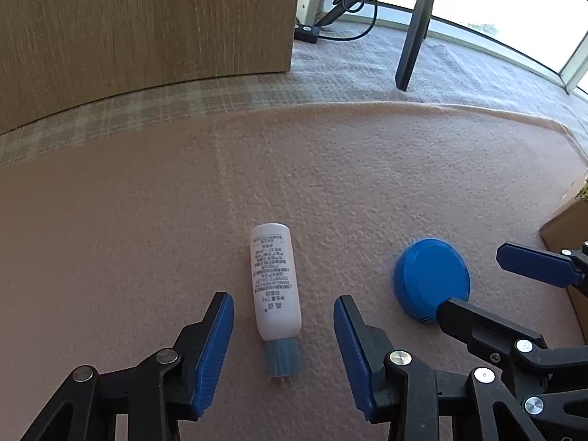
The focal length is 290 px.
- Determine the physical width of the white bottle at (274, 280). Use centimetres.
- 2.1 cm
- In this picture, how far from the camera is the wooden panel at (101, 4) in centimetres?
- 13.4 cm
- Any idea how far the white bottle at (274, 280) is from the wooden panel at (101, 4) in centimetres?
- 22.2 cm
